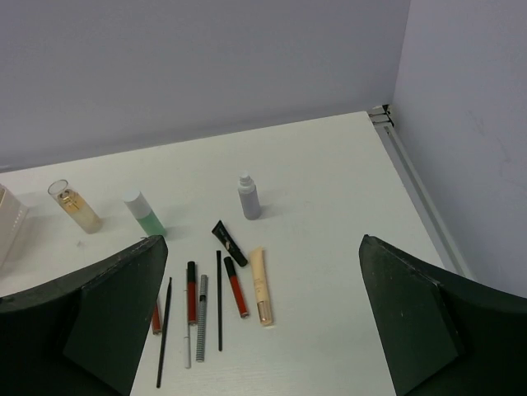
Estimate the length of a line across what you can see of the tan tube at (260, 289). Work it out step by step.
Real size ≈ 12.1 cm
Edge pixels: (255, 249), (266, 325)
Size in the image = sqrt((266 - 255)^2 + (325 - 249)^2) = 77 px
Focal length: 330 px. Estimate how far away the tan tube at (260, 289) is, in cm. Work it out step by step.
Distance = focal length * real size / size in the image = 330 * 12.1 / 77 = 51.9 cm
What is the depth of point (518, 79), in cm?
37.2
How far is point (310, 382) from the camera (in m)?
0.41
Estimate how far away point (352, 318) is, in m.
0.45
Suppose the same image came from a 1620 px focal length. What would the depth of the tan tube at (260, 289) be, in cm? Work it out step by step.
Distance = focal length * real size / size in the image = 1620 * 12.1 / 77 = 254.6 cm
